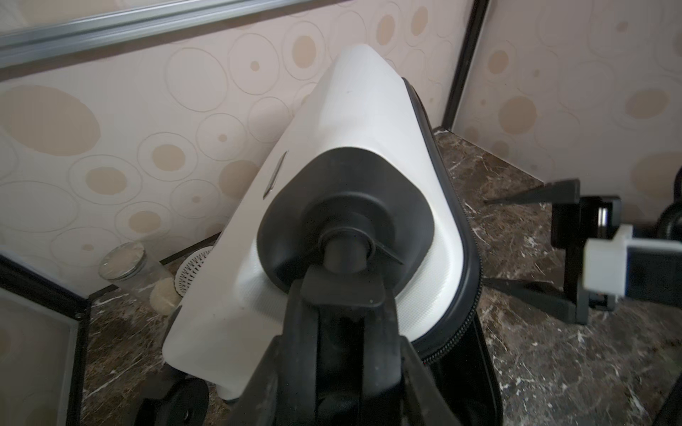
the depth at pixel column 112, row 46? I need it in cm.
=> Its depth is about 36.3 centimetres.
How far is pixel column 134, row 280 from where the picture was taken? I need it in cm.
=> The camera is 40.6 centimetres from pixel column 134, row 280.
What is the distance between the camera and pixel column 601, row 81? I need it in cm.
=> Pixel column 601, row 81 sits about 54.6 centimetres away.
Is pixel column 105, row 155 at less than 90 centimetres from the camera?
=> Yes.
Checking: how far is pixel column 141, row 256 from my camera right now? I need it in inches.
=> 16.0 inches, roughly.
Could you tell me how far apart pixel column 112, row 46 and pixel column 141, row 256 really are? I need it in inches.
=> Roughly 12.2 inches in a straight line.
